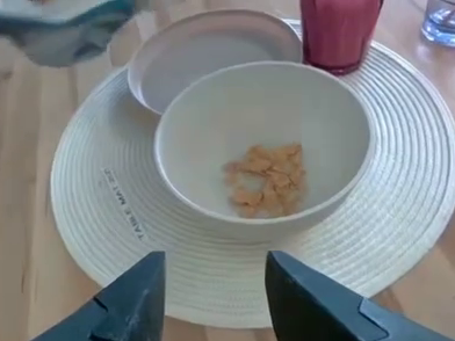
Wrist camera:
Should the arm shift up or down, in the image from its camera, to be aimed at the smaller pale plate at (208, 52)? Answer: As shown by the wrist cam, the gripper reaches the smaller pale plate at (208, 52) in aim by moving up.
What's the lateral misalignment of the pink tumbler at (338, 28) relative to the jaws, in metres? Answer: The lateral move that lines the hand up with the pink tumbler at (338, 28) is 0.122 m right.
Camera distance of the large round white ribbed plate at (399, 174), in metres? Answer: The distance between the lens and the large round white ribbed plate at (399, 174) is 0.303 m.
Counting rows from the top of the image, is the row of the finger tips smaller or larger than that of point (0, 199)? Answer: The row number is larger for the finger tips.
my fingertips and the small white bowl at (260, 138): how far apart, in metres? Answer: Distance from the fingertips to the small white bowl at (260, 138): 0.248 m.
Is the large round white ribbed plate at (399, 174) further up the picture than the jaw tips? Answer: Yes.
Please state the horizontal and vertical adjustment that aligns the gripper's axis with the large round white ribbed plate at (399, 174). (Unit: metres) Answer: In gripper coordinates, pointing the fingers straight at the large round white ribbed plate at (399, 174) calls for a shift of 0.158 m right and 0.024 m down.
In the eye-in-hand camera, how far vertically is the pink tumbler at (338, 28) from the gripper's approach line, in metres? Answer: In end-effector coordinates, the vertical delta from the gripper's pointing axis to the pink tumbler at (338, 28) is 0.090 m up.
